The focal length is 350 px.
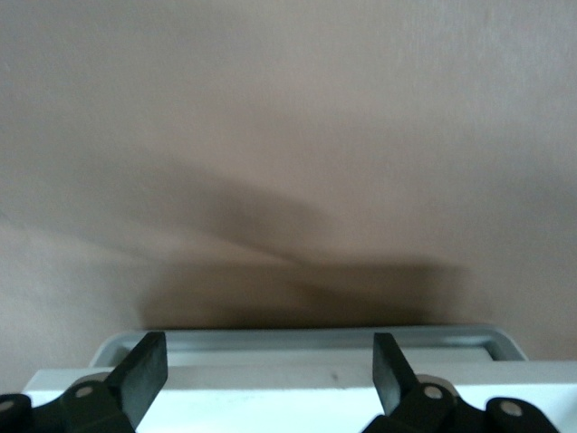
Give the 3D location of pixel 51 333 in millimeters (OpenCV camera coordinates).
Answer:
(-183, 90, 269)

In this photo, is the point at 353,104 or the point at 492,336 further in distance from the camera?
the point at 492,336

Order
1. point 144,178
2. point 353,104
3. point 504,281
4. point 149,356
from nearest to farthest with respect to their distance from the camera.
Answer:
point 149,356 < point 353,104 < point 144,178 < point 504,281

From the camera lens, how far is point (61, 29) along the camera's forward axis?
170 millimetres

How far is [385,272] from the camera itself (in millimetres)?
230

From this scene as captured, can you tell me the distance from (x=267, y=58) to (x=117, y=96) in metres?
0.081

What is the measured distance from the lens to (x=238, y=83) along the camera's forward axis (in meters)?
0.178

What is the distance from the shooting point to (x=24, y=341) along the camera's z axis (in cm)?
27.4

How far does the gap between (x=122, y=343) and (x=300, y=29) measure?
0.752ft

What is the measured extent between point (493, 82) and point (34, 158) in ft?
0.825

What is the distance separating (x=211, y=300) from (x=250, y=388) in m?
0.099

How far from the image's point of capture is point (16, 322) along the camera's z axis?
0.867ft

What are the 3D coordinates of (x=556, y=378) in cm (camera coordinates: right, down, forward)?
(12.4, 7.5, 16.0)

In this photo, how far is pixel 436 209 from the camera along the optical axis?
0.207 m

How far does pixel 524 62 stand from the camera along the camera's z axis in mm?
168

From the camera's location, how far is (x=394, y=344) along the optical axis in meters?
0.136
